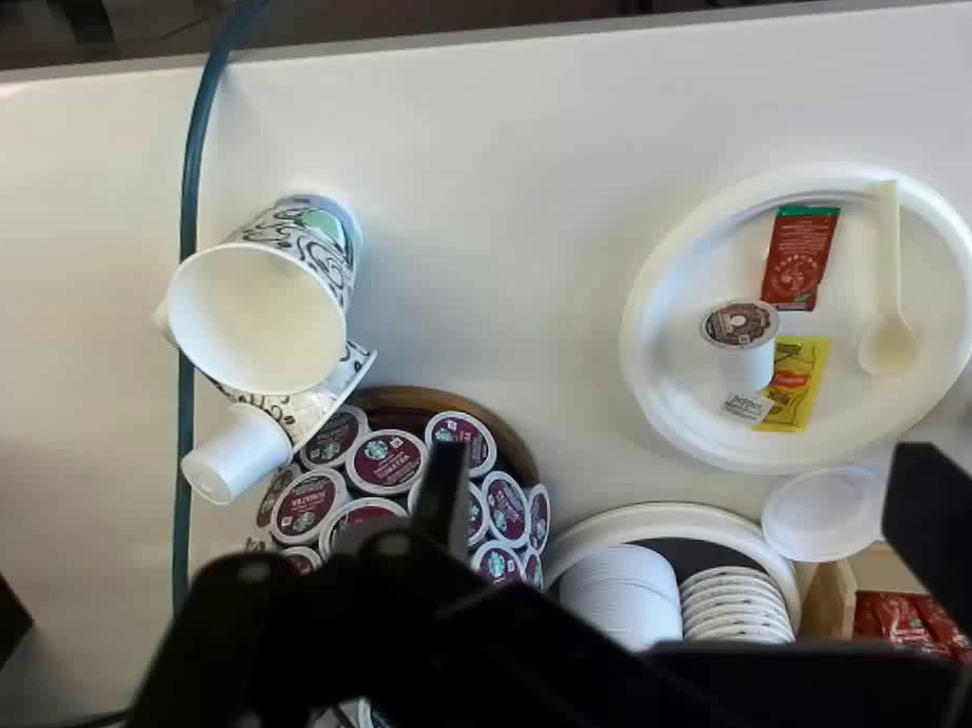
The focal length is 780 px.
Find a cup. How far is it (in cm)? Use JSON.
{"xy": [738, 326], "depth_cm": 48.0}
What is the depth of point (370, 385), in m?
0.548
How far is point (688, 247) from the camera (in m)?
0.467
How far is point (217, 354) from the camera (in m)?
0.424
